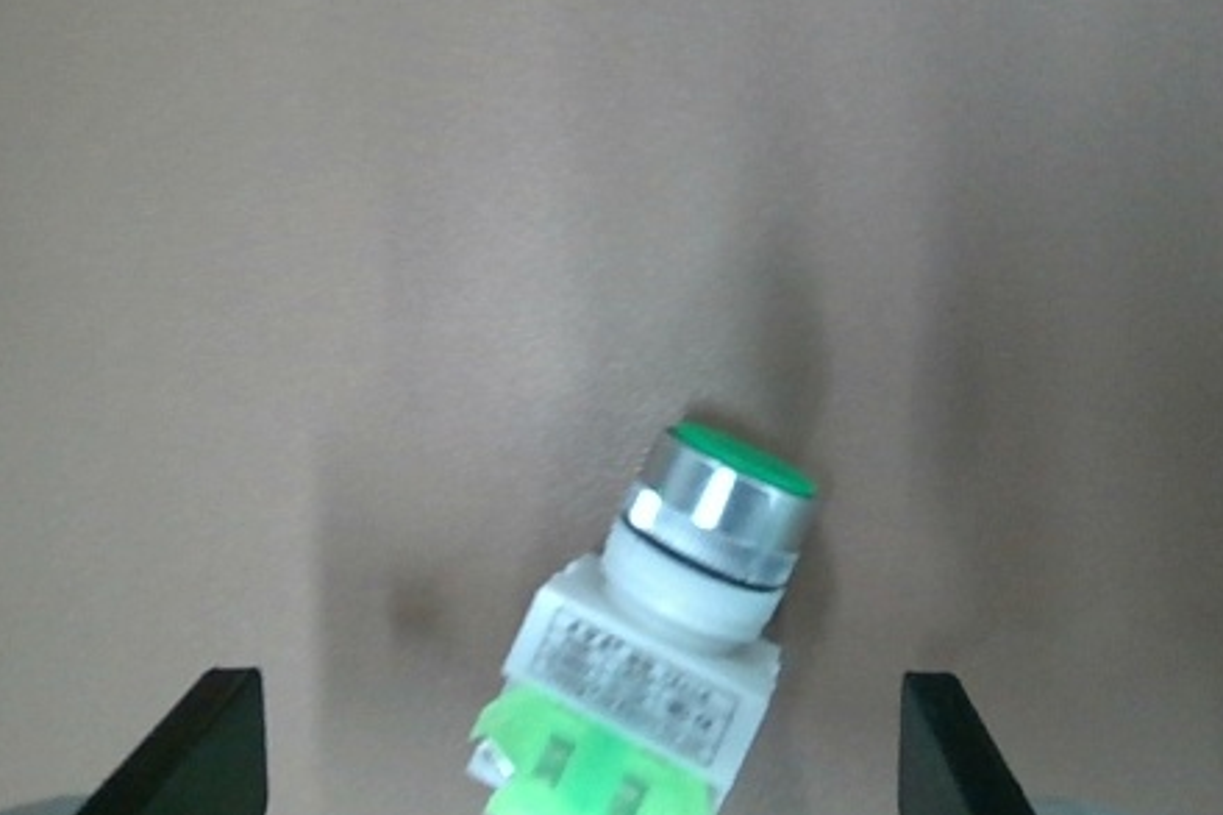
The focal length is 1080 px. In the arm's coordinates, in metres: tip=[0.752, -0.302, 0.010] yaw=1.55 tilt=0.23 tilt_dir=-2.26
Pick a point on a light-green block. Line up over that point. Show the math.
Light-green block: pixel (601, 785)
Going straight down, the gripper lands at: (585, 697)
Offset right in the picture ~ 0.004 m
Offset up in the picture ~ -0.009 m
Picture right, in the arm's axes = (cos(yaw), sin(yaw)) = (cos(1.55), sin(1.55)) = (0.021, 1.000)
Picture up, in the arm's axes = (-sin(yaw), cos(yaw)) = (-1.000, 0.021)
Move = offset right * picture right + offset up * picture up = 0.004 * (0.021, 1.000) + (-0.009) * (-1.000, 0.021) = (0.009, 0.004) m
Target = tip + move = (0.752, -0.302) + (0.009, 0.004) = (0.761, -0.298) m
Distance to move = sqrt(0.009**2 + 0.004**2) = 0.010 m
Lined up before moving (within 0.02 m)? 0.010 < 0.02, so yes
